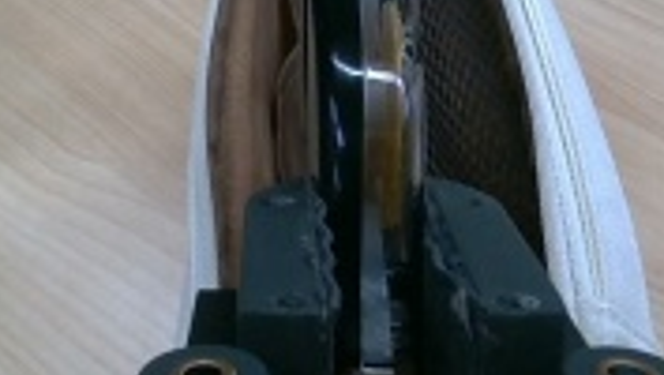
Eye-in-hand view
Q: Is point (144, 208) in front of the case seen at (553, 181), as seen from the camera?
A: No
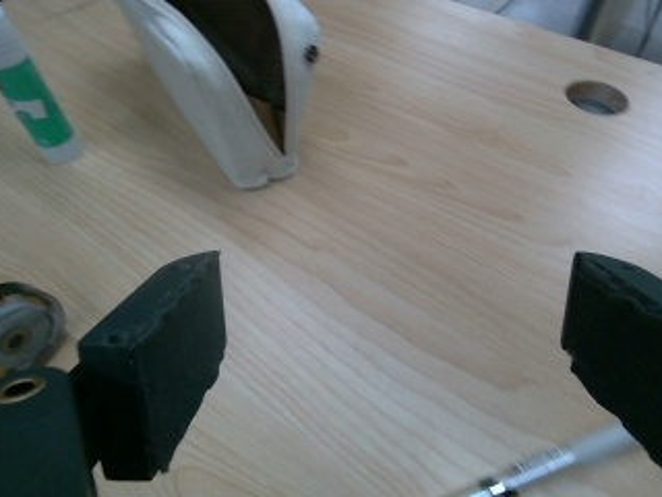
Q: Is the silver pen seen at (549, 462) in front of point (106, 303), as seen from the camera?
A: Yes
